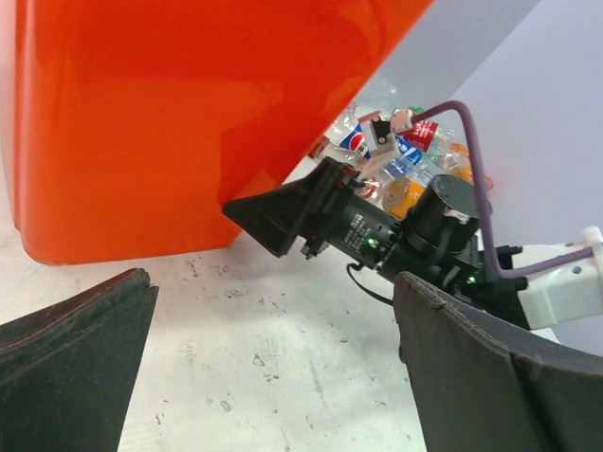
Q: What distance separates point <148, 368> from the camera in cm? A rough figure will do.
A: 36 centimetres
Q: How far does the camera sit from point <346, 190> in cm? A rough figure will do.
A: 38 centimetres
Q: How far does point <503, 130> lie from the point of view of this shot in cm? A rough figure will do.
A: 94 centimetres
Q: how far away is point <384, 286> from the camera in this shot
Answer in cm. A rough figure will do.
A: 60 centimetres
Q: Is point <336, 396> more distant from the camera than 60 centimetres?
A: no
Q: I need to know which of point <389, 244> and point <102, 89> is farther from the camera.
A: point <389, 244>
